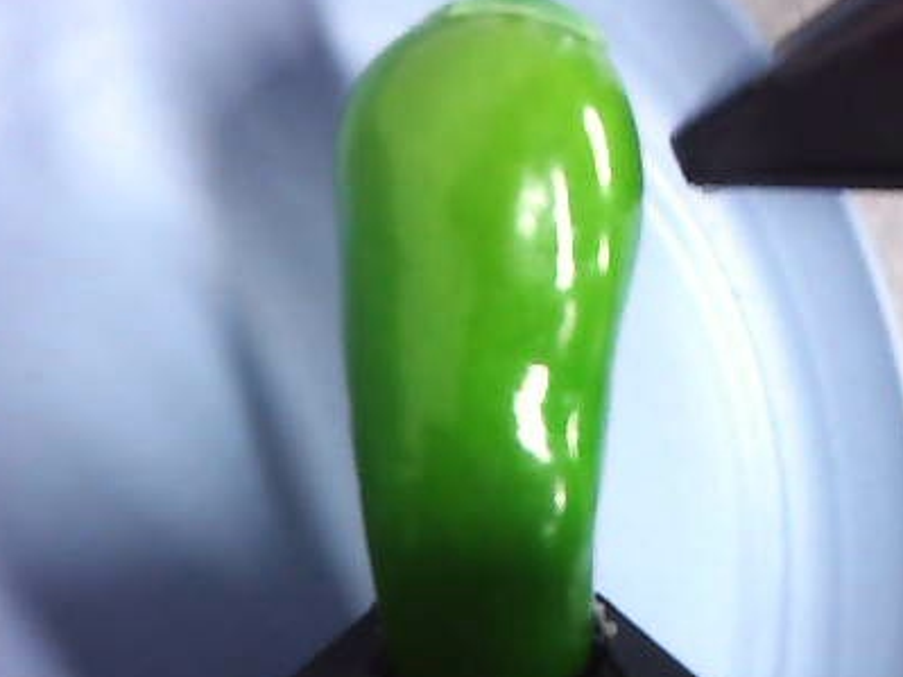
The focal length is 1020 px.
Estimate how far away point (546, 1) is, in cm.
10.7
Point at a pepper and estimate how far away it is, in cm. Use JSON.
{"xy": [489, 379], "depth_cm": 9.7}
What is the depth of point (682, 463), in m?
0.194
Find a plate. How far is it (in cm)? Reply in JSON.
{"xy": [28, 379], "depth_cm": 13.9}
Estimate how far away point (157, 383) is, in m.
0.146
